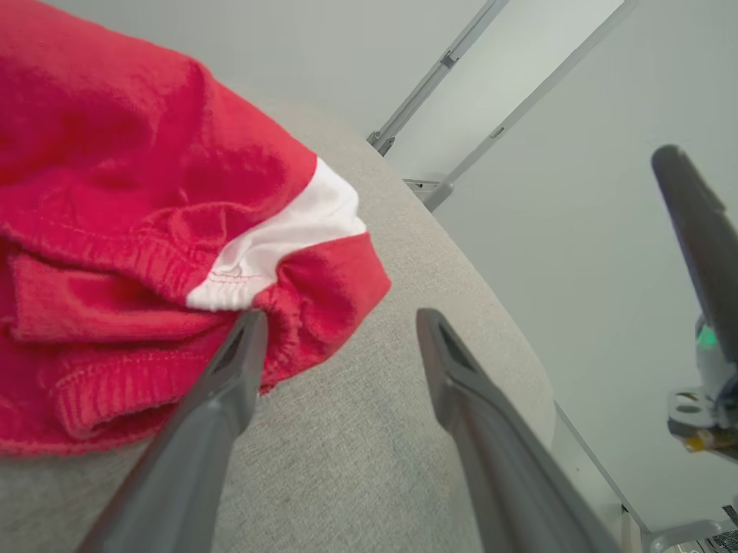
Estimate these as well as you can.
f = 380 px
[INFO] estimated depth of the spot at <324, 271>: 13.3 centimetres.
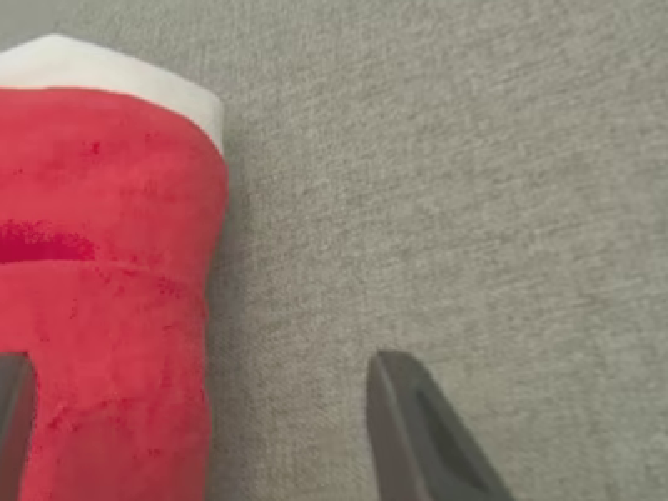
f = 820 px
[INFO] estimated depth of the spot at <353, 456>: 13.6 centimetres.
